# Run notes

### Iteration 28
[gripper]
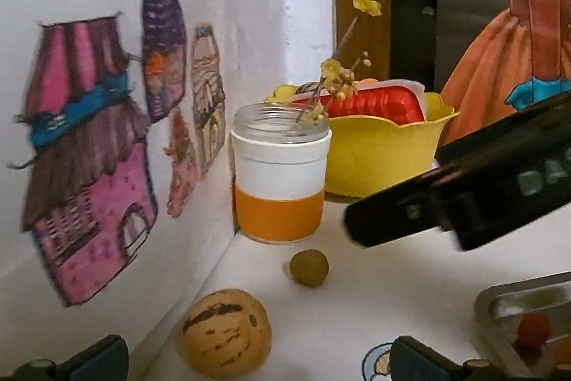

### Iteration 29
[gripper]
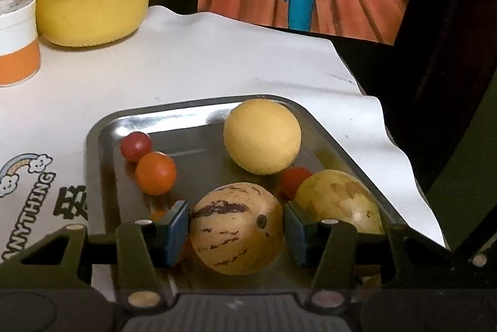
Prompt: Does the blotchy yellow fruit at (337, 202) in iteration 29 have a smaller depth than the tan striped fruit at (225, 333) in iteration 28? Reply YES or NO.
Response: YES


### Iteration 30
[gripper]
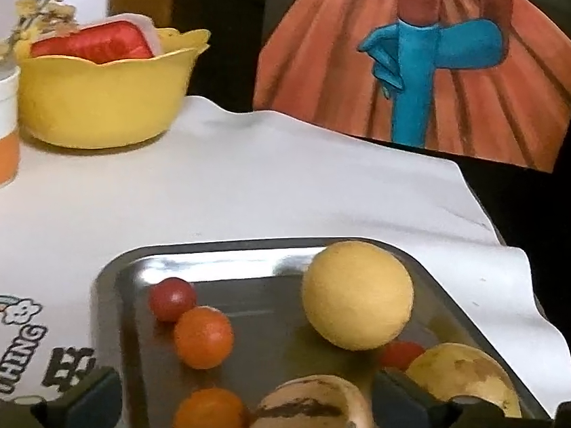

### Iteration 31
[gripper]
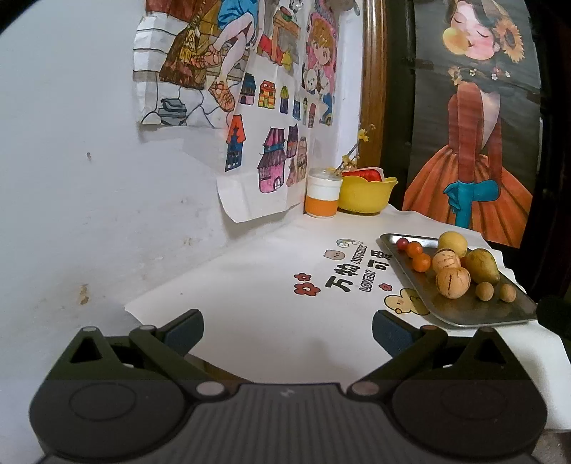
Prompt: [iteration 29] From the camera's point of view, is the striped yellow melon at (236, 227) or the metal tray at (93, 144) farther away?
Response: metal tray

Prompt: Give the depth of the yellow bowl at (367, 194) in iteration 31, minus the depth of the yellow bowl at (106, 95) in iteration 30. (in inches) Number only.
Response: 9.5

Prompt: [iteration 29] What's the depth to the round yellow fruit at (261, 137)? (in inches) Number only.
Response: 8.6

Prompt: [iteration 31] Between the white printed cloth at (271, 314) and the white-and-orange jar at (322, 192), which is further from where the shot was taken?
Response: white-and-orange jar

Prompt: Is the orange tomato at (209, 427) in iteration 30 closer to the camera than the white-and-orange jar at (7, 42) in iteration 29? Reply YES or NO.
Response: YES

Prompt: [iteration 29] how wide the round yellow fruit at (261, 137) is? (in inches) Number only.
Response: 2.3

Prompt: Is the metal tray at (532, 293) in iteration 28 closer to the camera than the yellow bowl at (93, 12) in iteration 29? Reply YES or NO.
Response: YES

